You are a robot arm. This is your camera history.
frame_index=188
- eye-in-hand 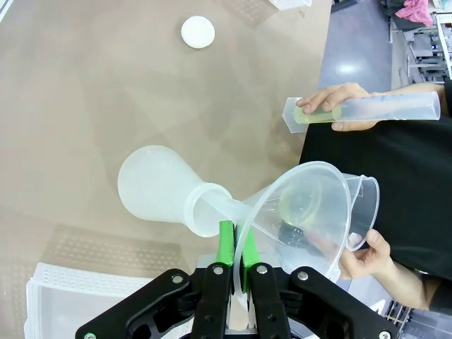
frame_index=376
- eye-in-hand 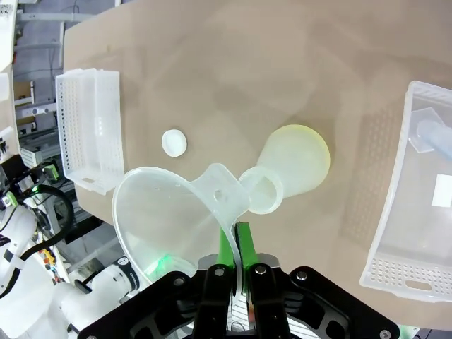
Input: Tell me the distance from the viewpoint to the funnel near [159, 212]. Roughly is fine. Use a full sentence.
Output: From the lens, the funnel near [159, 212] is about 18 centimetres away.
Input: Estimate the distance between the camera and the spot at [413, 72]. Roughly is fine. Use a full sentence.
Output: The range from the camera to the spot at [413, 72] is 27 centimetres.
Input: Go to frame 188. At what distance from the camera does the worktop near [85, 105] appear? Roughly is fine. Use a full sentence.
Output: Seen from the camera, the worktop near [85, 105] lies at a depth of 29 centimetres.
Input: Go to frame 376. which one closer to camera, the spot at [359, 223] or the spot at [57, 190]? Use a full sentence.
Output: Looking at the spot at [359, 223] and the spot at [57, 190], what sits nearer the lens is the spot at [359, 223].
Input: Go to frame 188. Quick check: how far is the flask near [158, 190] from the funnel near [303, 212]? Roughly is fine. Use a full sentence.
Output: The estimated distance from the funnel near [303, 212] to the flask near [158, 190] is 15 centimetres.
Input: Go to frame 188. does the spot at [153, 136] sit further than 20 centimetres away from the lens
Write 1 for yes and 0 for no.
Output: 1
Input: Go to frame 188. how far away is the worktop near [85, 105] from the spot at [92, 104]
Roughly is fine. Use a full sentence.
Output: A straight line from the spot at [92, 104] to the worktop near [85, 105] would be 1 centimetre long.
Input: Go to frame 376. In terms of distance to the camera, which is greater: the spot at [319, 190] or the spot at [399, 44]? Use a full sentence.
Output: Of the pair the spot at [319, 190] and the spot at [399, 44], the one farther out is the spot at [319, 190].
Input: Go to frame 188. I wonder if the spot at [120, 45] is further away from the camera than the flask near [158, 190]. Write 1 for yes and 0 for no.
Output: 1
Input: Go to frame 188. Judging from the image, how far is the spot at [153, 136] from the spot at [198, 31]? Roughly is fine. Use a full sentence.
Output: From the spot at [153, 136] to the spot at [198, 31] it is 18 centimetres.
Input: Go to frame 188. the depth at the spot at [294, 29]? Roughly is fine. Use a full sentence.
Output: The spot at [294, 29] appears at a camera distance of 48 centimetres.
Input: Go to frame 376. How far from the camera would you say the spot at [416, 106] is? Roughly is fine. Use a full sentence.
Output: Measured from the camera, the spot at [416, 106] is 28 centimetres away.
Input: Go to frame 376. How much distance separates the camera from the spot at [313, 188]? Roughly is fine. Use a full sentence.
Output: The spot at [313, 188] sits 36 centimetres from the camera.
